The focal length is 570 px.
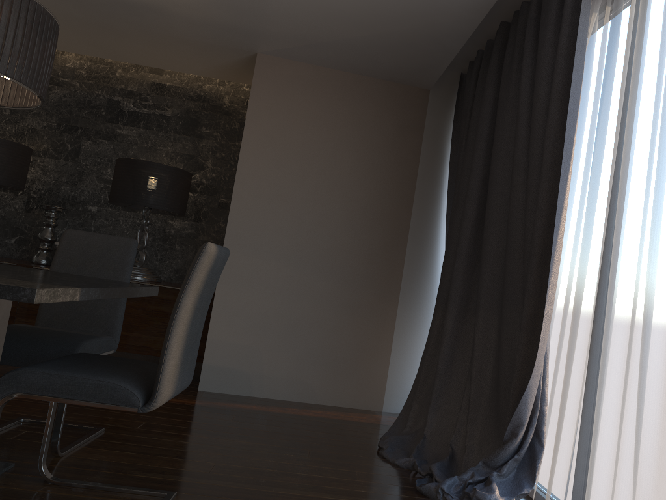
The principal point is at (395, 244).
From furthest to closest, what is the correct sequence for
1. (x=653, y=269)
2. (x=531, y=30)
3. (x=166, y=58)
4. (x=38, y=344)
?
(x=166, y=58), (x=531, y=30), (x=38, y=344), (x=653, y=269)

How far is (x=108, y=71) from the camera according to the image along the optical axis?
509cm

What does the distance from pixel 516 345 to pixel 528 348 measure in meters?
0.19

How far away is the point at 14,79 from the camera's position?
1963 mm

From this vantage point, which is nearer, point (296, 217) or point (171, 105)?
point (296, 217)

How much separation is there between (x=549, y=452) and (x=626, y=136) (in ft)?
4.75

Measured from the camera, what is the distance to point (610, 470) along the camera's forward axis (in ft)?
7.18

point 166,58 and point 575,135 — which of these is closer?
point 575,135

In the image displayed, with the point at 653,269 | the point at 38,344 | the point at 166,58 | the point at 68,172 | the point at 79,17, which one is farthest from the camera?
the point at 68,172

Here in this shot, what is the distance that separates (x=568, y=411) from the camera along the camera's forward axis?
8.22ft

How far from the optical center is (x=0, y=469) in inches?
84.7

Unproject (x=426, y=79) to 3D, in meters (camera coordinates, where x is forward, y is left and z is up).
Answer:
(4.28, -0.23, 1.23)

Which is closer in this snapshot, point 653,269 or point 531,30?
point 653,269

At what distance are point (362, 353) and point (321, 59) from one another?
220 centimetres

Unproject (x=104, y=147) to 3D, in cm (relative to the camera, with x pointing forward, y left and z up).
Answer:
(505, 257, 85)

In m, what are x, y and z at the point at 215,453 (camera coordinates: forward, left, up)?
(2.75, 0.87, -1.01)

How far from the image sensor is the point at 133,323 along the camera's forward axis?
4295mm

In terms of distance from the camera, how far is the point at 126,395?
180 cm

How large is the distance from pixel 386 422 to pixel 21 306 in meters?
2.82

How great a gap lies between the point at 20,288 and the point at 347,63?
123 inches

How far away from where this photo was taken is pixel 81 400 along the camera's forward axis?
1796mm

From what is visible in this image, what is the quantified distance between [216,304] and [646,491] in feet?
10.1

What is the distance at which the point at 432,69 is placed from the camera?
410cm
